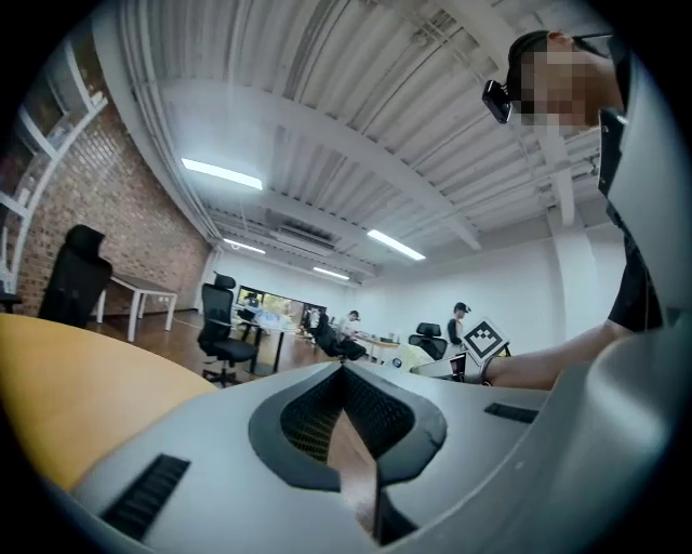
the spot at pixel (435, 194)/the spot at pixel (322, 255) closer to camera = spot at pixel (435, 194)
the spot at pixel (214, 180)/the spot at pixel (430, 171) closer to camera = spot at pixel (430, 171)
the spot at pixel (242, 143)/the spot at pixel (300, 360) closer to camera = spot at pixel (242, 143)
Euclidean distance the spot at pixel (435, 194) to the spot at pixel (214, 180) (m) = 3.68
the spot at pixel (426, 134) distance from viewpoint (m) = 1.27
3D distance between the spot at pixel (322, 255) and the spot at pixel (426, 134) (m) = 3.67
